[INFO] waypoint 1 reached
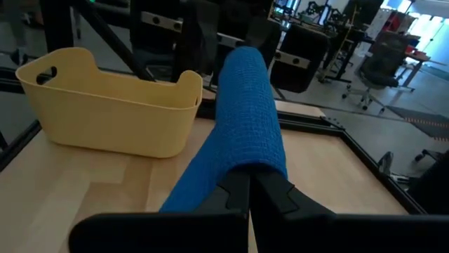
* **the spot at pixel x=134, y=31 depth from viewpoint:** 0.22 meters
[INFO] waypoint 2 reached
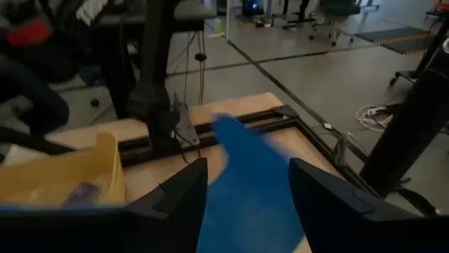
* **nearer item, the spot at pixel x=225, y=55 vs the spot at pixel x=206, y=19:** the spot at pixel x=206, y=19
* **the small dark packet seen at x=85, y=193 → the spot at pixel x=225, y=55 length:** 3.00 meters
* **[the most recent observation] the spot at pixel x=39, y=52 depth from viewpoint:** 0.25 meters
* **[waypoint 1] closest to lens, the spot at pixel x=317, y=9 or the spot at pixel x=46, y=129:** the spot at pixel x=46, y=129
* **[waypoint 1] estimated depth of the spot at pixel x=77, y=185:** 0.33 meters
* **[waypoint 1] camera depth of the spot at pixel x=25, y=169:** 0.33 meters
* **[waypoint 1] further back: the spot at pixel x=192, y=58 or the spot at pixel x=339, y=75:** the spot at pixel x=339, y=75
